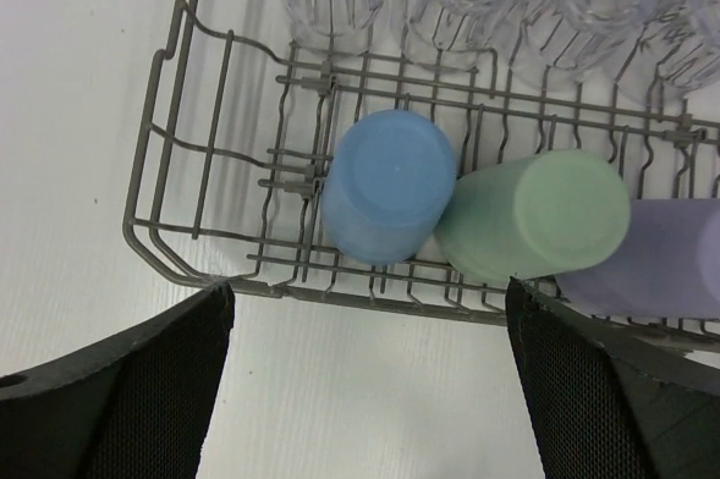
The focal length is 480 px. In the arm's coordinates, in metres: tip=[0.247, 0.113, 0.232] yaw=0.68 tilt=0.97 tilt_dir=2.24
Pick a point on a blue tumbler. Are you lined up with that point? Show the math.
Blue tumbler: at (389, 183)
Going straight down, the gripper lands at: (367, 281)
Offset right in the picture ≈ 0.011 m
Offset up in the picture ≈ 0.048 m
Picture right, in the arm's axes = (cos(yaw), sin(yaw)) = (cos(0.68), sin(0.68)) = (0.778, 0.629)
Picture up, in the arm's axes = (-sin(yaw), cos(yaw)) = (-0.629, 0.778)
Move = offset right × picture right + offset up × picture up = 0.011 × (0.778, 0.629) + 0.048 × (-0.629, 0.778) = (-0.022, 0.044) m
Target = tip + move = (0.247, 0.113) + (-0.022, 0.044) = (0.225, 0.157) m
Length of the move = √((-0.022)² + 0.044²) = 0.049 m
Lined up (within 0.02 m)? 0.049 ≥ 0.02, so no
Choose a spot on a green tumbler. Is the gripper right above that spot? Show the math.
Green tumbler: at (539, 216)
Going straight down, the gripper lands at: (367, 281)
Offset right in the picture ≈ 0.084 m
Offset up in the picture ≈ 0.032 m
Picture right, in the arm's axes = (cos(yaw), sin(yaw)) = (cos(0.68), sin(0.68)) = (0.778, 0.629)
Picture up, in the arm's axes = (-sin(yaw), cos(yaw)) = (-0.629, 0.778)
Move = offset right × picture right + offset up × picture up = 0.084 × (0.778, 0.629) + 0.032 × (-0.629, 0.778) = (0.045, 0.078) m
Target = tip + move = (0.247, 0.113) + (0.045, 0.078) = (0.292, 0.191) m
Length of the move = √(0.045² + 0.078²) = 0.090 m
Lined up (within 0.02 m)? 0.090 ≥ 0.02, so no
